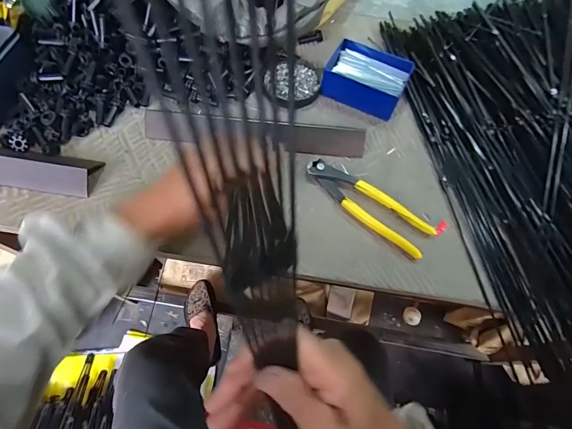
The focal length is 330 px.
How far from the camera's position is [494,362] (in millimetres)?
928

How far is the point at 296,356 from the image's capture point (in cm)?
19.9

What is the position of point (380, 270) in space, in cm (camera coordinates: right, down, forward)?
(10.5, 6.1, 36.9)

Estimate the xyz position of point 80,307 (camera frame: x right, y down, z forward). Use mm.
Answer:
(-155, 70, 252)

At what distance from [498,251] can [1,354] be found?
1.514ft

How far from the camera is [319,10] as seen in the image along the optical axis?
18.21 inches

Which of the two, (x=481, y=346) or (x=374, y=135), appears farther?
(x=481, y=346)

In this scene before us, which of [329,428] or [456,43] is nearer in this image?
[329,428]

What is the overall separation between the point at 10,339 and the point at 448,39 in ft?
2.021

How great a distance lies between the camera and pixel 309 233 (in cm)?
38.3

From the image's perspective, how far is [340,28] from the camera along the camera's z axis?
0.557 metres

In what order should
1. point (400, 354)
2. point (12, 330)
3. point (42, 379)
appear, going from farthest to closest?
point (400, 354)
point (42, 379)
point (12, 330)

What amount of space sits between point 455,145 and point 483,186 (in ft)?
0.211

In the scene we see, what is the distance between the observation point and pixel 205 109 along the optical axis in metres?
0.453

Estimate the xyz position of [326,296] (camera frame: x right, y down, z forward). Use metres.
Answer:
(0.126, 0.255, 1.051)

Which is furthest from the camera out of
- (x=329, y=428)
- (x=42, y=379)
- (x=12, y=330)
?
(x=42, y=379)

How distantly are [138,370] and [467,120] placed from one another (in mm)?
582

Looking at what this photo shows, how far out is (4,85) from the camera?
405 millimetres

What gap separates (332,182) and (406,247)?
0.116m

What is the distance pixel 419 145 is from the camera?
446 millimetres

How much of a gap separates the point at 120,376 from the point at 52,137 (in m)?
0.350

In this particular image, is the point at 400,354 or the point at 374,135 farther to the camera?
the point at 400,354

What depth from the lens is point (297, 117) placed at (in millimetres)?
459
